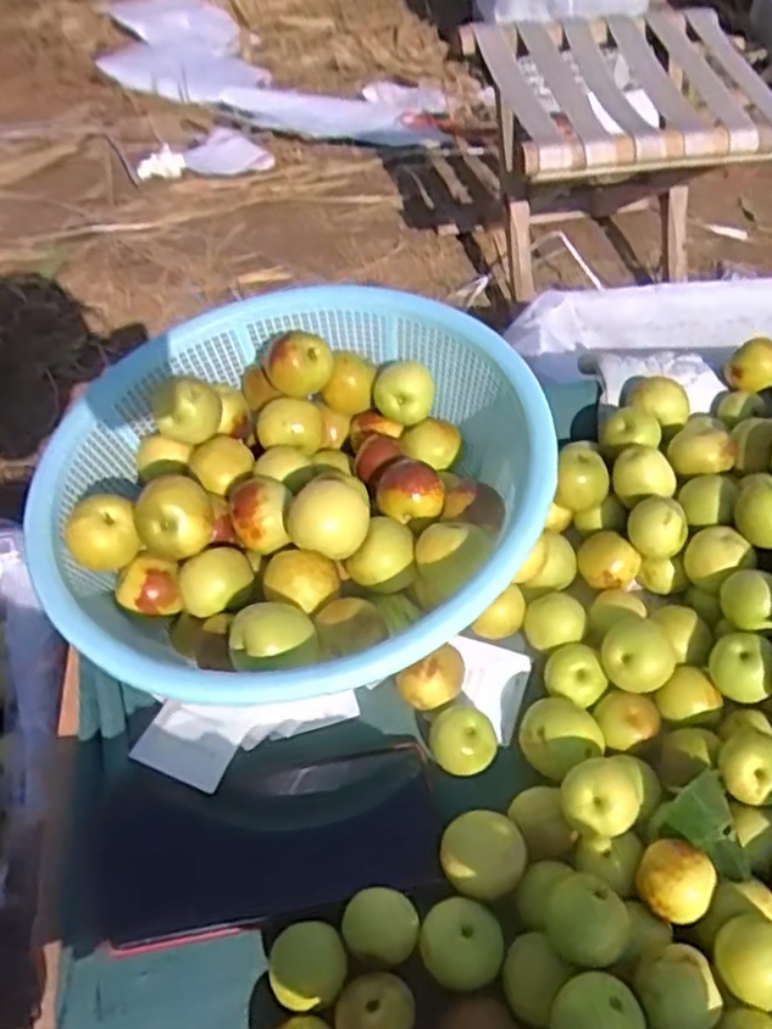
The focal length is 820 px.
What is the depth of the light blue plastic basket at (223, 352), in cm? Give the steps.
Endpoints: (28, 496), (554, 496)
Real size ≈ 28.0 cm
Size in pixels = 554 − 28 = 526 px
Distance = focal length × real size / size in pixels = 820 × 28.0 / 526 = 43.7 cm
